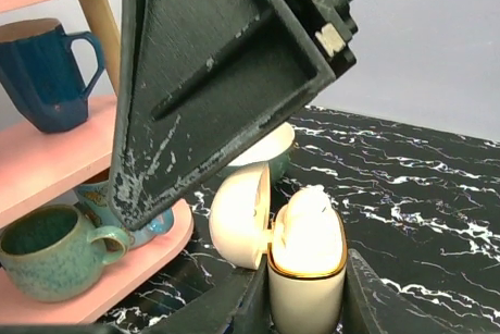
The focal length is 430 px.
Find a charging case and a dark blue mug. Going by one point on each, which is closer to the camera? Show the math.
Charging case: pixel (304, 244), depth ≈ 11.5 cm
Dark blue mug: pixel (29, 54), depth ≈ 43.3 cm
Comparison: 11.5 < 43.3
Answer: charging case
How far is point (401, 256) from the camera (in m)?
0.56
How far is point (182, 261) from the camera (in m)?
0.59
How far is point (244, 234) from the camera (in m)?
0.11
